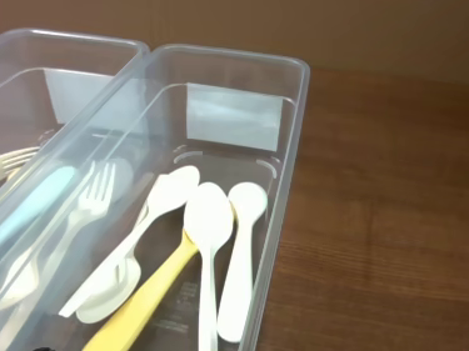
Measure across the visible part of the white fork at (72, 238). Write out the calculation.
Real size ≈ 15.7 cm
Edge pixels: (10, 344), (115, 165)
Size in the image = √((115 − 10)² + (344 − 165)²) = 208 px
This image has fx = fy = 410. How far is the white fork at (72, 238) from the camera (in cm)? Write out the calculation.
Depth = focal length × real size / size in the image = 410 × 15.7 / 208 = 30.9 cm
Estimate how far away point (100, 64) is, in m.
0.363
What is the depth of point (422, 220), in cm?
35.4
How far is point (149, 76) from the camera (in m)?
0.340
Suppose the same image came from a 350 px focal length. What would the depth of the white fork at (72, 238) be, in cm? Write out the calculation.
Depth = focal length × real size / size in the image = 350 × 15.7 / 208 = 26.4 cm
